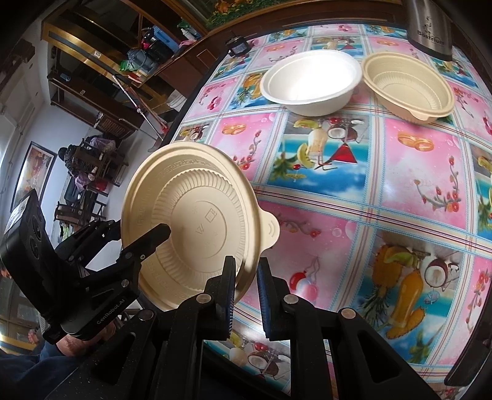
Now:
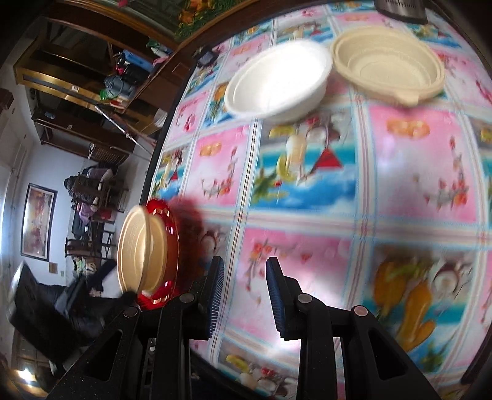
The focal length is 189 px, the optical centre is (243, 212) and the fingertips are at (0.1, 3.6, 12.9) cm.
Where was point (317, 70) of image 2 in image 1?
[347, 78]
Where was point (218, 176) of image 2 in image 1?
[239, 153]
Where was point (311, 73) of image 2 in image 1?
[341, 80]
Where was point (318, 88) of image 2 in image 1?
[345, 94]
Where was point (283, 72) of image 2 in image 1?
[315, 75]
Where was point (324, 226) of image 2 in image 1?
[334, 208]
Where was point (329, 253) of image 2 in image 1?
[336, 232]
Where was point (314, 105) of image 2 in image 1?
[339, 107]
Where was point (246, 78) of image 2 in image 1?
[282, 71]
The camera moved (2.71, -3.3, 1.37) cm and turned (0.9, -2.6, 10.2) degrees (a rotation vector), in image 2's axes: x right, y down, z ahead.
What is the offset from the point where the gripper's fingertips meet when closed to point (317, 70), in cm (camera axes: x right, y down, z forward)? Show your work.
Match in image 1: (347, 78)
Lens distortion: too large to triangulate
Estimated depth: about 16.6 cm
Right of the camera: about 8.9 cm
Down from the camera: about -17.1 cm
Offset = (right, down, depth) - fingertips = (8.9, -17.1, 16.6) - (0.1, 3.6, 12.9) = (8.8, -20.7, 3.7) cm
Between the fingers? no
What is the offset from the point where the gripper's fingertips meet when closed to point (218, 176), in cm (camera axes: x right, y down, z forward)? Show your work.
Match in image 1: (239, 153)
Lens distortion: small
Without the rotation = (239, 153) rotated by (-0.9, 2.6, -10.2) degrees = (237, 157)
Parallax in x = 237 - 218 = 19 px
Pixels from centre = 237 - 243 = -6 px
Depth = (focal length * move right - pixels from centre * move ahead) / parallax = (189 * 2.71 - (-6) * 1.37) / 19 = (512.19 - (-8.22)) / 19 = 520.41 / 19 = 27.4 cm
Right of the camera = (x - centre x) * depth / focal length = (218 - 243) * 27.4 / 189 = -3.6 cm
Down from the camera = (y - centre y) * depth / focal length = (176 - 212) * 27.4 / 189 = -5.2 cm
Offset = (right, down, depth) - fingertips = (-3.6, -5.2, 27.4) - (0.1, 3.6, 12.9) = (-3.7, -8.8, 14.5) cm
Between the fingers? no
